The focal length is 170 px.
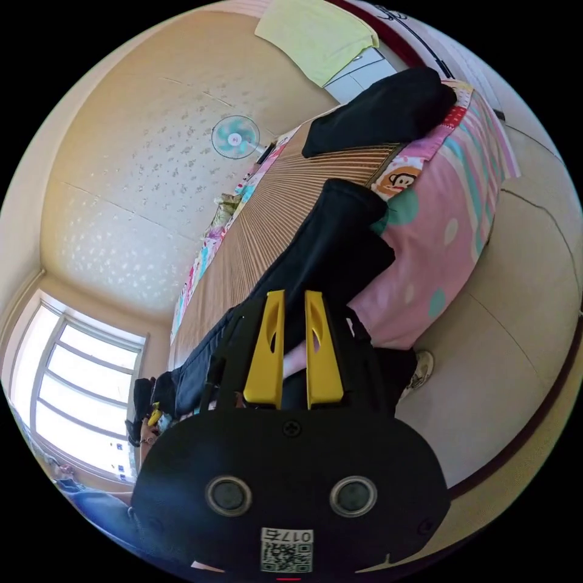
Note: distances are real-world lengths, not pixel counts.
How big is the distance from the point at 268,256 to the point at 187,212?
135.3 cm

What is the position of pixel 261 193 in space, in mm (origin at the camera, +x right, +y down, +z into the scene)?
(-121, -417, 595)

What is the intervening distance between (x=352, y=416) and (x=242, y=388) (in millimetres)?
43

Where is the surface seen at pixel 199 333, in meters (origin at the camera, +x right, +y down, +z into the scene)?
(-0.352, 0.132, 0.584)

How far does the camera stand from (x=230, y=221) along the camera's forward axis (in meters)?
0.893

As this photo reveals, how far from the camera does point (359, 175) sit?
0.657 ft

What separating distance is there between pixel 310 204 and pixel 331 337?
287 mm

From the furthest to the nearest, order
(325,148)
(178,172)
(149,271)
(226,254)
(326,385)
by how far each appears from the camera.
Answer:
(149,271) → (178,172) → (226,254) → (325,148) → (326,385)

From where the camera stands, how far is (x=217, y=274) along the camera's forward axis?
2.107 ft

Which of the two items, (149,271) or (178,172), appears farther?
(149,271)

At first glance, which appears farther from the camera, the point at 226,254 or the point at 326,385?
the point at 226,254

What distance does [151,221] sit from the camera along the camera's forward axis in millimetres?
1089

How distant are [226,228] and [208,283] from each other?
40.2cm

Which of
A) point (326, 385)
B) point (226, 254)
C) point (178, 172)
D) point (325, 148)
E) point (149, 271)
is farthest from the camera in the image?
point (149, 271)

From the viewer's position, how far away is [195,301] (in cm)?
83.0

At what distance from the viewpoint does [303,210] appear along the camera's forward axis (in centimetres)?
30.2

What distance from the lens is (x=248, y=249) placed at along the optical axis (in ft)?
1.529

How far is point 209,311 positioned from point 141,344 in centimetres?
173.2

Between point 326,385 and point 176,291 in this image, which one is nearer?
point 326,385

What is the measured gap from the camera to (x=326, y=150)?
0.282 metres

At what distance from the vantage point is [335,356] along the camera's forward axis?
0.240 ft

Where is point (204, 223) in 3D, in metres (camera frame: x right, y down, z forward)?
(-0.779, -0.662, 1.312)

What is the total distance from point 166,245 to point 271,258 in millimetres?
1518
